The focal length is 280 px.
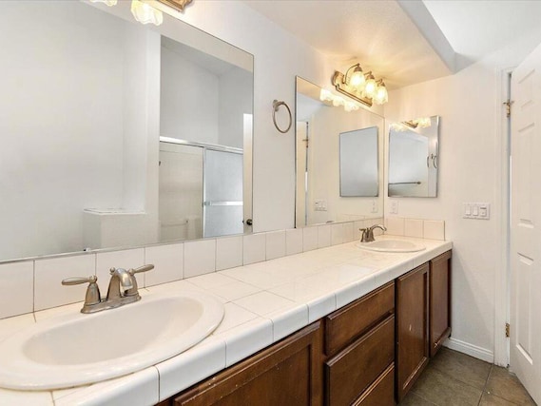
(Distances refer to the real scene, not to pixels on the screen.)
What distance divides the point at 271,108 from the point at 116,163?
83cm

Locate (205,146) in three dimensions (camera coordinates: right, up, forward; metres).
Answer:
(-0.30, 0.26, 1.29)

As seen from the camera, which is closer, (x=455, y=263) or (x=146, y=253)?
(x=146, y=253)

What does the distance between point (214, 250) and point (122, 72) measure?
0.79m

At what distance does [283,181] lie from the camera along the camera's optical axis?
5.24 ft

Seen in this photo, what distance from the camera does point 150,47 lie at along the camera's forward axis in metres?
1.14

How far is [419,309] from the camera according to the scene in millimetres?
1582

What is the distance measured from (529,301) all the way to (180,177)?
2010 millimetres

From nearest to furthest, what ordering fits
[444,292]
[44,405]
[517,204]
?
[44,405]
[517,204]
[444,292]

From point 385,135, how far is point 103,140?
2.18 m

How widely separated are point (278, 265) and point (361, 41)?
4.66ft

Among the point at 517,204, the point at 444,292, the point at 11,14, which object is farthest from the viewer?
the point at 444,292

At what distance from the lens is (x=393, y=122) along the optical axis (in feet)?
7.81

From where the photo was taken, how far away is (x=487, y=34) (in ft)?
6.08

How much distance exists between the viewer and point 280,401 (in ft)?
2.52

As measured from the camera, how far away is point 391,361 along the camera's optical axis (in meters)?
1.31

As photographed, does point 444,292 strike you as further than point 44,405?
Yes

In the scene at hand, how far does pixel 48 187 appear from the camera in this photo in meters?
0.91

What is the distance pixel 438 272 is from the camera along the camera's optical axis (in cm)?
186

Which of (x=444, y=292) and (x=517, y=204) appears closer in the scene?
(x=517, y=204)

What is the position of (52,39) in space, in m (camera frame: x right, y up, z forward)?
(-0.70, 0.53, 0.92)

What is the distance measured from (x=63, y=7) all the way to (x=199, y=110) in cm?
54

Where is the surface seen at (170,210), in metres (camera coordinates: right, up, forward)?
(-0.42, -0.03, 1.18)
